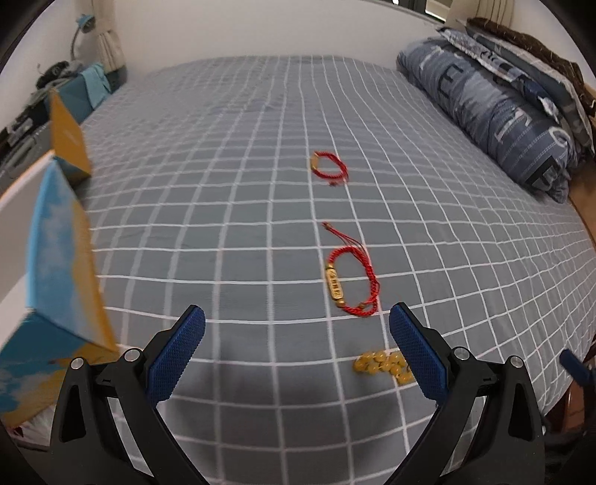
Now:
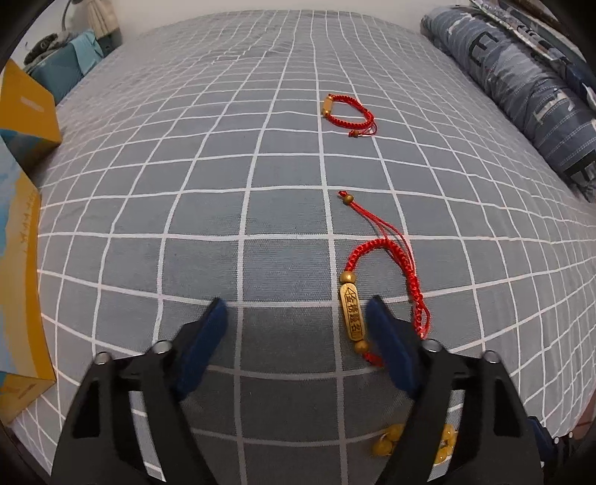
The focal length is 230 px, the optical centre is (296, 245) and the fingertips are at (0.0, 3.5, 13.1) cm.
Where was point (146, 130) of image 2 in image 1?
[185, 176]
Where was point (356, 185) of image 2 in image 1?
[333, 218]
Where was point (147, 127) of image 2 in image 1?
[185, 174]
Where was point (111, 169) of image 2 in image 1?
[164, 204]
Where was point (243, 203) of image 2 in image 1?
[266, 230]
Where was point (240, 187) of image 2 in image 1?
[264, 222]
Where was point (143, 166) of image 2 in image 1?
[192, 205]
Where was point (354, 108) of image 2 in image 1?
[333, 161]
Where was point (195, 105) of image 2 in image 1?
[218, 159]
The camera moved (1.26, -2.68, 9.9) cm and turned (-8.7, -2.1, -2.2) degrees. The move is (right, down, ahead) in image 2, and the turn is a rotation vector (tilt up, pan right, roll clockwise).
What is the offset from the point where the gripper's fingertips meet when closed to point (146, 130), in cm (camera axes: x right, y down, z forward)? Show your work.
Same point in image 1: (185, 176)
Lens distortion: too large to triangulate
Depth by eye ≈ 18.7 cm
Right of the camera ≈ -16.3 cm
Down from the camera ≈ -12.5 cm
Offset = (right, down, depth) - fingertips = (-16.3, -12.5, 18.7) - (0.0, 3.5, 13.1) = (-16.3, -16.0, 5.6) cm
Between the fingers? no
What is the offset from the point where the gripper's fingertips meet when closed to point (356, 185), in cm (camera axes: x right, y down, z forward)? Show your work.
Same point in image 1: (333, 218)
Lens distortion: too large to triangulate
Depth by eye ≈ 14.9 cm
Right of the camera ≈ 4.1 cm
Down from the camera ≈ -4.1 cm
Offset = (right, down, depth) - fingertips = (4.1, -4.1, 14.9) - (0.0, 3.5, 13.1) = (4.1, -7.6, 1.8) cm
Between the fingers? no
